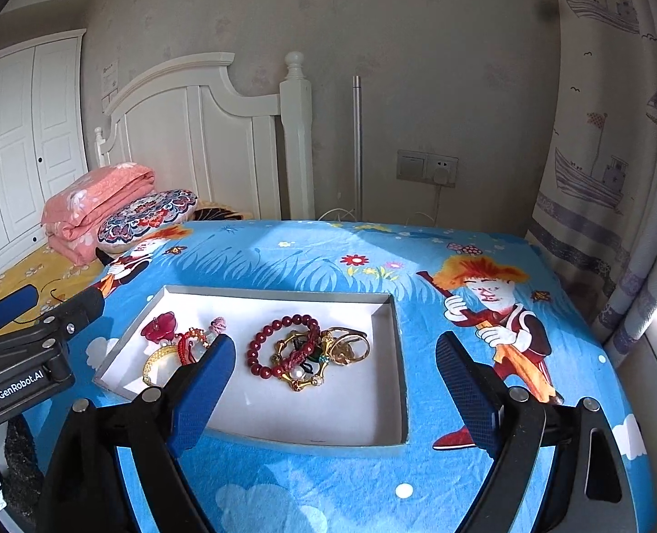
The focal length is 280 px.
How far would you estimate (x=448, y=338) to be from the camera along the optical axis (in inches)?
3.98

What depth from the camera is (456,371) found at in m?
0.089

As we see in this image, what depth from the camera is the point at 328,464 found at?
0.174m

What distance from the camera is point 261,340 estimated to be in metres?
0.279

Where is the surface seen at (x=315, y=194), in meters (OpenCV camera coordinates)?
(-0.044, -0.238, 0.902)

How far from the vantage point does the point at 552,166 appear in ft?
1.316

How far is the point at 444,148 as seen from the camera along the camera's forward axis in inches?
26.78

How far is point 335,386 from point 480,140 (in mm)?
722

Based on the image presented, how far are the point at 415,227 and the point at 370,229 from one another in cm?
9.1

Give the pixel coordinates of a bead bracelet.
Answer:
[279, 344]

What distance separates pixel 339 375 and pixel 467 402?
0.589 feet

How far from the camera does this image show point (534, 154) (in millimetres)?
573

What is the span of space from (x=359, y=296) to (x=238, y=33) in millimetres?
1002

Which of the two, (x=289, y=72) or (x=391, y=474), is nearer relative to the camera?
(x=391, y=474)

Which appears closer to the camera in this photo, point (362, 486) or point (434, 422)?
point (362, 486)

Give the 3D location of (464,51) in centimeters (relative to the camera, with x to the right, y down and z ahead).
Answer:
(35.6, -57.3, 51.5)

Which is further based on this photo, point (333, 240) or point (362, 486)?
point (333, 240)

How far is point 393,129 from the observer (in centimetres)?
71.0
